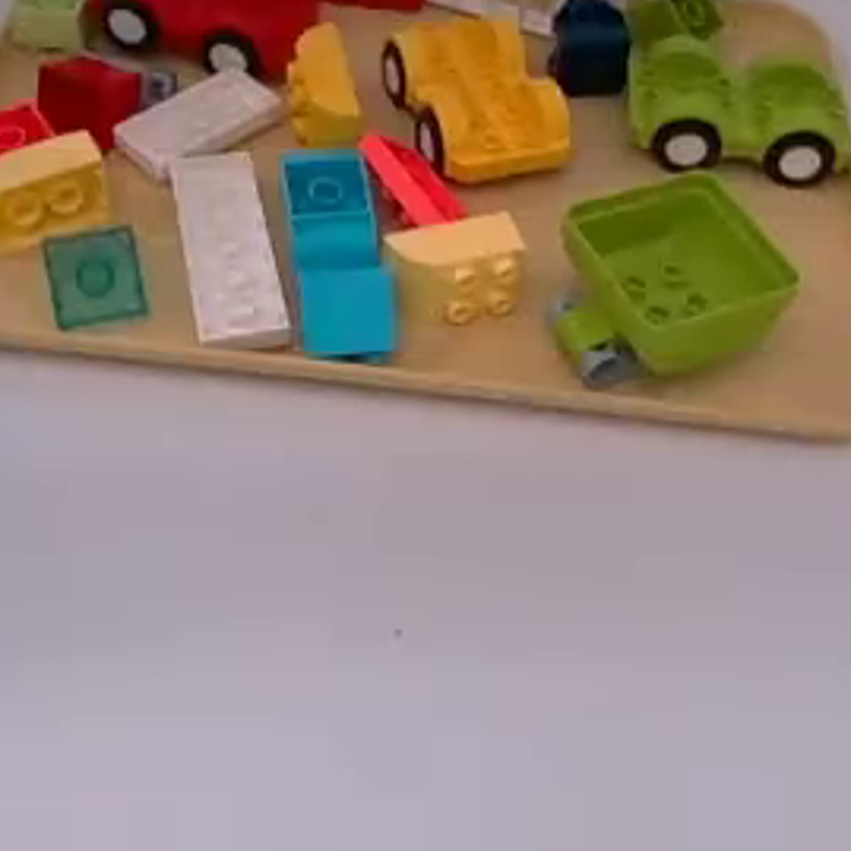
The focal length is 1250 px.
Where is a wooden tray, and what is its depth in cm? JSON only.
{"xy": [827, 378], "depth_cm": 45.4}
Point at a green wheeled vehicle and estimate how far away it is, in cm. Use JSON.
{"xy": [688, 289], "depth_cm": 45.2}
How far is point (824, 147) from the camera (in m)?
0.516
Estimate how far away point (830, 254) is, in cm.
50.1
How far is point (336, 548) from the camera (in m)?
0.393
